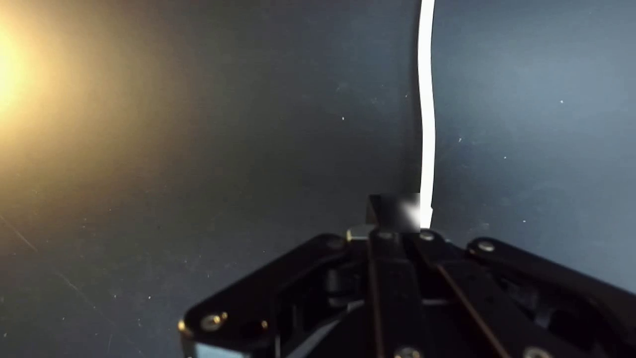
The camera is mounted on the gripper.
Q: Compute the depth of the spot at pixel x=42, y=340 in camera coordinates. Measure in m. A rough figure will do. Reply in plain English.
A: In camera coordinates, the spot at pixel x=42, y=340 has a depth of 0.44 m.
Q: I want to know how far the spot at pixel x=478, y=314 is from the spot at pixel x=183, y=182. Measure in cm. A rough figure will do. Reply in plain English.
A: The spot at pixel x=478, y=314 and the spot at pixel x=183, y=182 sit about 33 cm from each other.
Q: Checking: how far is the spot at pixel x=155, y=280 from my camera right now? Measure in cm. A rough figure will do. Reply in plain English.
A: The spot at pixel x=155, y=280 sits 39 cm from the camera.
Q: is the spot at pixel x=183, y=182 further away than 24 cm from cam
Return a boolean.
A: True
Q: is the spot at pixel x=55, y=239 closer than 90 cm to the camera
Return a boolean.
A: True
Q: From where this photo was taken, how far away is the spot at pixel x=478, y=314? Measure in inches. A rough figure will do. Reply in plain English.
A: In this image, the depth of the spot at pixel x=478, y=314 is roughly 3 in.
